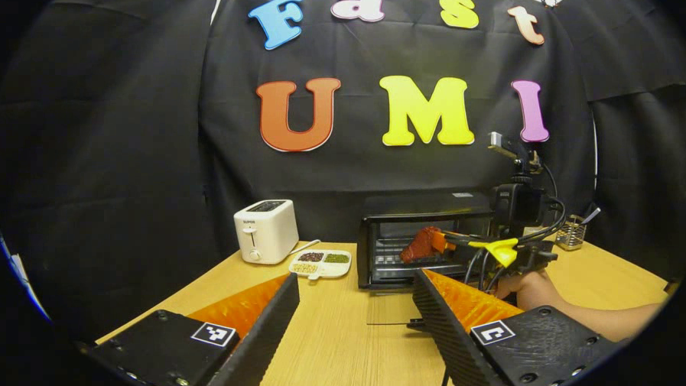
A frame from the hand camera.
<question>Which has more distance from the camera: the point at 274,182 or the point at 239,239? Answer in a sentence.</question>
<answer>The point at 274,182 lies farther out.</answer>
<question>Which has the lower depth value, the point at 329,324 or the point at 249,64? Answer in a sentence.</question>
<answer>The nearer one is the point at 329,324.</answer>
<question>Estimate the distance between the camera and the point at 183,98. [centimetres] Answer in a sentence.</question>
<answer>It's roughly 65.1 cm from the lens.</answer>
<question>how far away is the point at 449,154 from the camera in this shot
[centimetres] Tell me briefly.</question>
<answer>75.8 cm.</answer>
